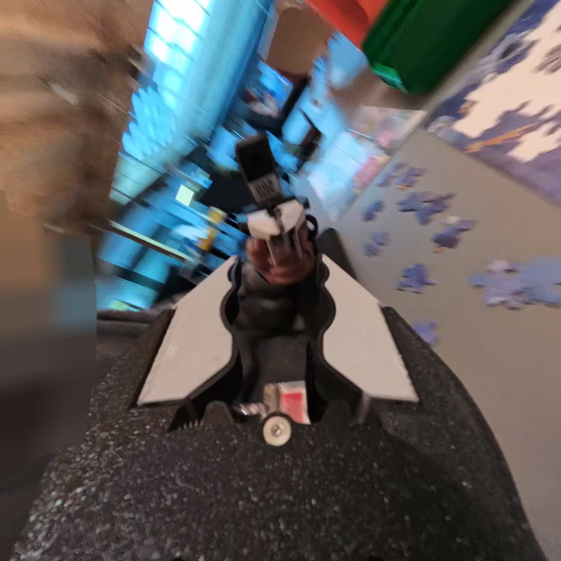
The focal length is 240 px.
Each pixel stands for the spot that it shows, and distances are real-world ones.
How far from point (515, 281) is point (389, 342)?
17.8cm

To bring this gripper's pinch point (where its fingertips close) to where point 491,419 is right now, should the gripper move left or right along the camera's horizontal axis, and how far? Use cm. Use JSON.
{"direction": "right", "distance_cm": 14.5}

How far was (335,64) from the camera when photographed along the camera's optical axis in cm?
108.9

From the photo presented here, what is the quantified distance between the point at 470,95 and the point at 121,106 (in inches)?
231.91

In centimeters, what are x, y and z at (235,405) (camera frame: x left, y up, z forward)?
(6.0, -16.7, 31.5)

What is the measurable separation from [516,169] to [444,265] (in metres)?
0.10

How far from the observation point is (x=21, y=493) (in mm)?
222

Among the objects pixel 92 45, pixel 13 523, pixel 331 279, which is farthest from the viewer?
pixel 92 45

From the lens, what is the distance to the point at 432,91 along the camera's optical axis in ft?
1.23

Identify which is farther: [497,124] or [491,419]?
[497,124]

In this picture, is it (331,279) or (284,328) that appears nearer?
(331,279)

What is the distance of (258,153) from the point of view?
29.6 cm

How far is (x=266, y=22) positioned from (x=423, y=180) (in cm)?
592.0

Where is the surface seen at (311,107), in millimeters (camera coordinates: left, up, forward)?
(-156, 864, 1179)

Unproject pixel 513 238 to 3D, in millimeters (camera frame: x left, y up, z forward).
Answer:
(-192, 34, 193)

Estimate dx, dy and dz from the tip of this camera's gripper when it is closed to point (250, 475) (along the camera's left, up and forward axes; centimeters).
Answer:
(0.5, -5.2, -10.7)

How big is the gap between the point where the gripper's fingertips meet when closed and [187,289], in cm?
199.9

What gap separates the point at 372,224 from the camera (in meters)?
0.36

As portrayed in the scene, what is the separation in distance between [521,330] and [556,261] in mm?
54

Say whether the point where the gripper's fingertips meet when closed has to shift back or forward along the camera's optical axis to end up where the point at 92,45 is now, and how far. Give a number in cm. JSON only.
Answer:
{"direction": "forward", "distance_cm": 322.4}

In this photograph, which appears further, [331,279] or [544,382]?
[544,382]

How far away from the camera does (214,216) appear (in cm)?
452.3

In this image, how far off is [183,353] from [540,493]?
209 mm

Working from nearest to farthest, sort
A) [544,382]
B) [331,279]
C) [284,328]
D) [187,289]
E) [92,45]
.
[331,279] → [544,382] → [284,328] → [187,289] → [92,45]

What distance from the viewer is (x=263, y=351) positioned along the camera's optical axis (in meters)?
0.39

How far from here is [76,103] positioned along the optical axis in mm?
3795

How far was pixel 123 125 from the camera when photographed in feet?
14.69
